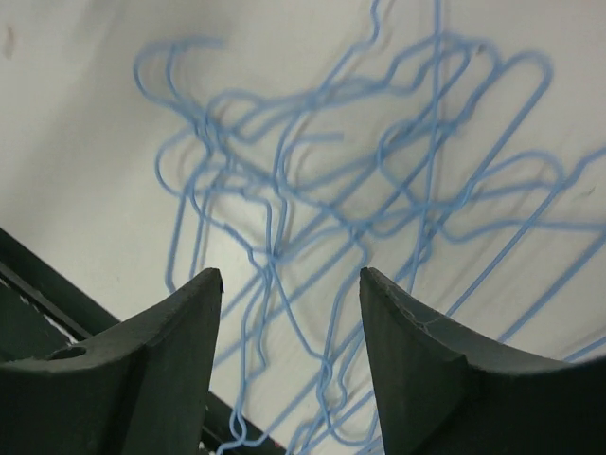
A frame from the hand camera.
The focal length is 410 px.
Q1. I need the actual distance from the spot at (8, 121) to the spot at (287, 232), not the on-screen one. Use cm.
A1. 31.4 centimeters

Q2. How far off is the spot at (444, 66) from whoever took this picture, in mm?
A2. 333 millimeters

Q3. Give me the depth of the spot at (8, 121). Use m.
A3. 0.409 meters

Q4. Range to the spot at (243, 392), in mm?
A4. 362 millimeters

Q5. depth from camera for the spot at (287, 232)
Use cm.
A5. 35.6 centimeters

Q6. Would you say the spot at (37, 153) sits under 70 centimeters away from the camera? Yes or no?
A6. yes

